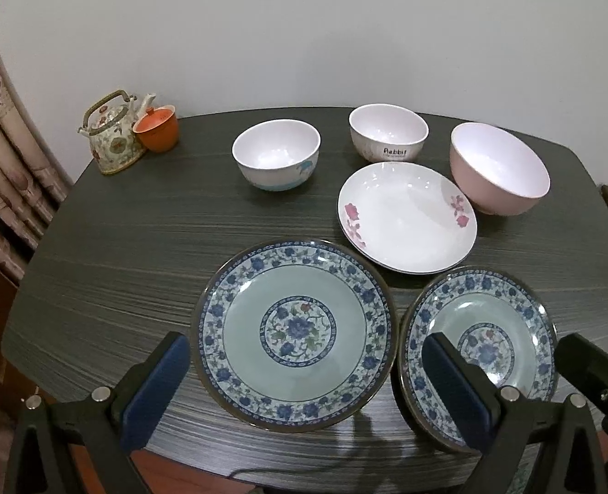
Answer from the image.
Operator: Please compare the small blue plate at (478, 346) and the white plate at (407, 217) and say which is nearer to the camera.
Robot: the small blue plate
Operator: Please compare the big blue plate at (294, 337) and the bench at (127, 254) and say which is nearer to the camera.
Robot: the big blue plate
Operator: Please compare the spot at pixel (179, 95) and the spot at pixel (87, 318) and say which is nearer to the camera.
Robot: the spot at pixel (87, 318)
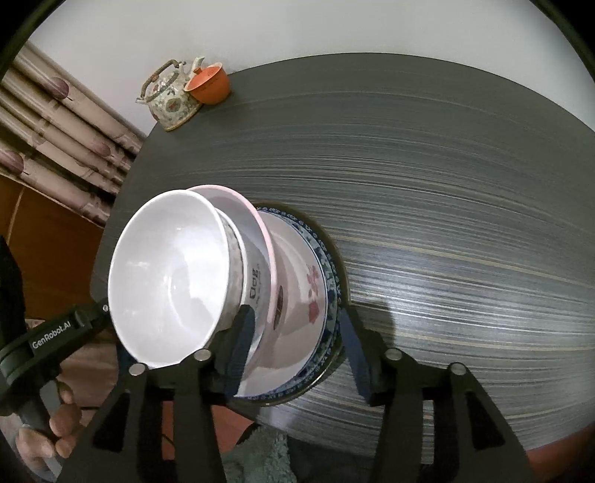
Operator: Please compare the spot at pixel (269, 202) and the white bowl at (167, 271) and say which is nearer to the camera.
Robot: the white bowl at (167, 271)
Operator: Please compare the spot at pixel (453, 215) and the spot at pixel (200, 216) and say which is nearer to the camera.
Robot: the spot at pixel (200, 216)
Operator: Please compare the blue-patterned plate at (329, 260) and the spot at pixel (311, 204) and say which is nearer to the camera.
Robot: the blue-patterned plate at (329, 260)
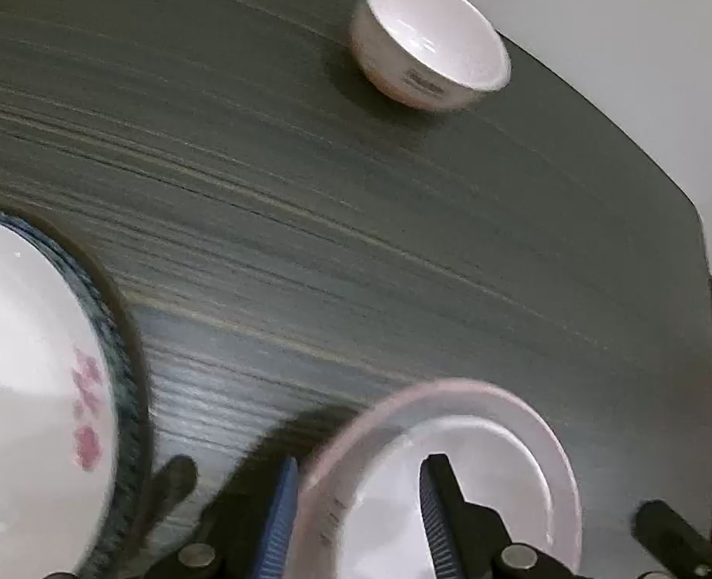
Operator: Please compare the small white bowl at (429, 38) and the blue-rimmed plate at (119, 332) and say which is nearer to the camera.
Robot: the blue-rimmed plate
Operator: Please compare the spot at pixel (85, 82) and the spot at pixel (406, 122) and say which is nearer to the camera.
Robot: the spot at pixel (85, 82)
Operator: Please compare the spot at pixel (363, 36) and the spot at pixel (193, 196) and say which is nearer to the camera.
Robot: the spot at pixel (193, 196)
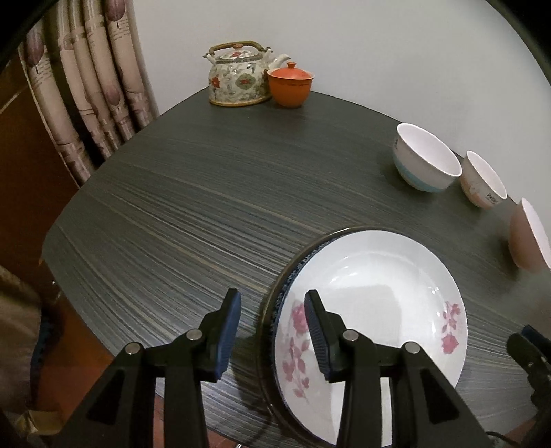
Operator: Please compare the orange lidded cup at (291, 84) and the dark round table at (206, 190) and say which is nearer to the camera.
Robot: the dark round table
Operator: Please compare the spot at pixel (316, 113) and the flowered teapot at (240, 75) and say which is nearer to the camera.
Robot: the flowered teapot at (240, 75)
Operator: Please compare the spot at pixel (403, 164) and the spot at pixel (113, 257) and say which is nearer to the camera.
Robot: the spot at pixel (113, 257)
